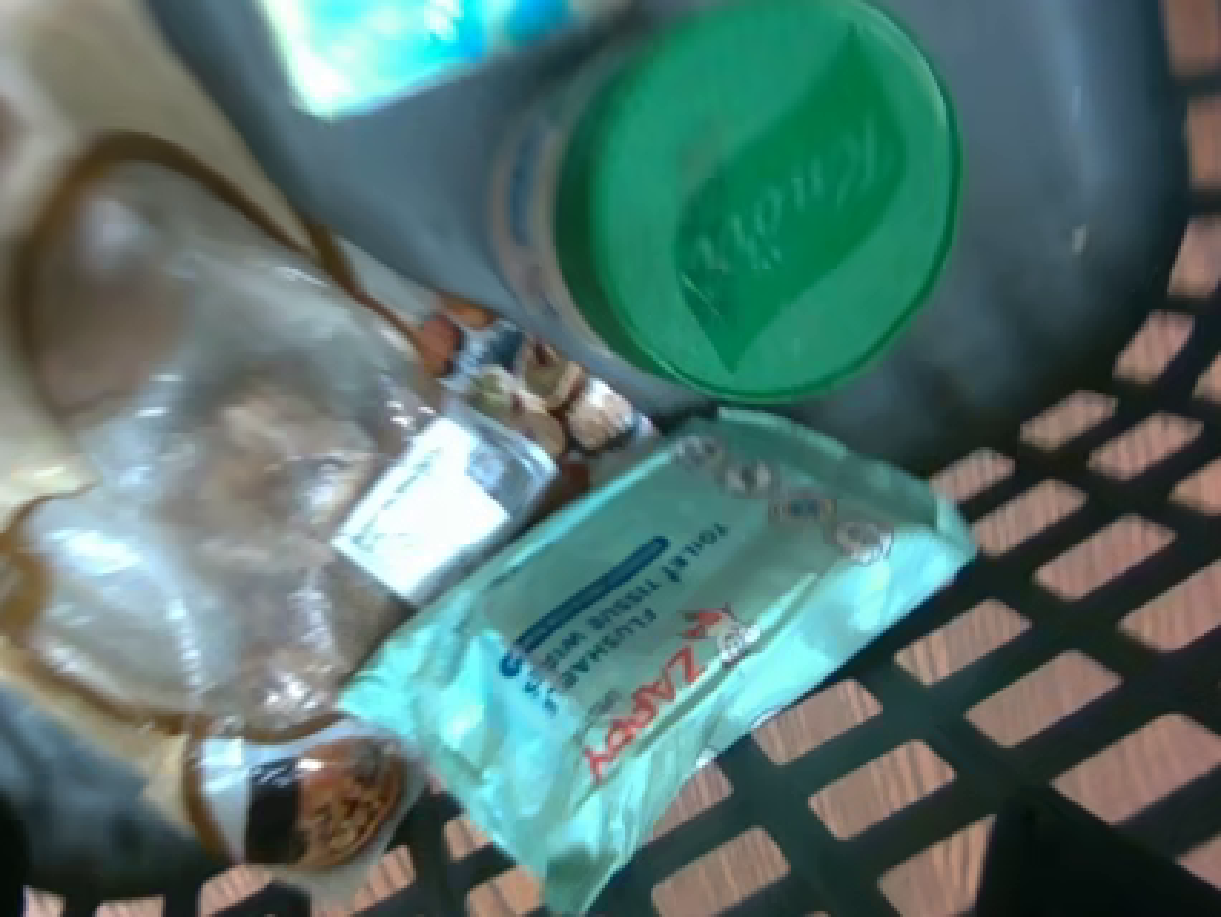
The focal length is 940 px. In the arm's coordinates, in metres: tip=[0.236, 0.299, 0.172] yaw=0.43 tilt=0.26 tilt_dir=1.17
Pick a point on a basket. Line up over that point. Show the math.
Basket: at (1153, 634)
Where the gripper would land: (366, 510)
Gap right in the picture: about 0.147 m
Gap up in the picture: about -0.012 m
Picture right, in the arm's axes = (cos(yaw), sin(yaw)) = (cos(0.43), sin(0.43)) = (0.909, 0.417)
Picture up, in the arm's axes = (-sin(yaw), cos(yaw)) = (-0.417, 0.909)
Move = gap right * picture right + gap up * picture up = 0.147 * (0.909, 0.417) + (-0.012) * (-0.417, 0.909) = (0.139, 0.050) m
New position = tip + move = (0.236, 0.299) + (0.139, 0.050) = (0.375, 0.349) m
Distance to move = sqrt(0.139^2 + 0.050^2) = 0.148 m
Lined up before moving (within 0.02 m)? 0.148 >= 0.02, so no
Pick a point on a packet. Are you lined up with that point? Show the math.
Packet: at (663, 614)
Where the gripper would land: (366, 510)
Gap right in the picture: about 0.058 m
Gap up in the picture: about -0.015 m
Picture right, in the arm's axes = (cos(yaw), sin(yaw)) = (cos(0.43), sin(0.43)) = (0.909, 0.417)
Picture up, in the arm's axes = (-sin(yaw), cos(yaw)) = (-0.417, 0.909)
Move = gap right * picture right + gap up * picture up = 0.058 * (0.909, 0.417) + (-0.015) * (-0.417, 0.909) = (0.059, 0.011) m
New position = tip + move = (0.236, 0.299) + (0.059, 0.011) = (0.295, 0.310) m
Distance to move = sqrt(0.059^2 + 0.011^2) = 0.060 m
Lined up (within 0.02 m)? 0.060 >= 0.02, so no
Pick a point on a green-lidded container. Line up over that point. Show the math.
Green-lidded container: at (729, 181)
Where the gripper would land: (366, 510)
Gap right in the picture: about 0.055 m
Gap up in the picture: about 0.069 m
Picture right, in the arm's axes = (cos(yaw), sin(yaw)) = (cos(0.43), sin(0.43)) = (0.909, 0.417)
Picture up, in the arm's axes = (-sin(yaw), cos(yaw)) = (-0.417, 0.909)
Move = gap right * picture right + gap up * picture up = 0.055 * (0.909, 0.417) + 0.069 * (-0.417, 0.909) = (0.021, 0.086) m
New position = tip + move = (0.236, 0.299) + (0.021, 0.086) = (0.257, 0.385) m
Distance to move = sqrt(0.021^2 + 0.086^2) = 0.089 m
Lined up before moving (within 0.02 m)? 0.089 >= 0.02, so no
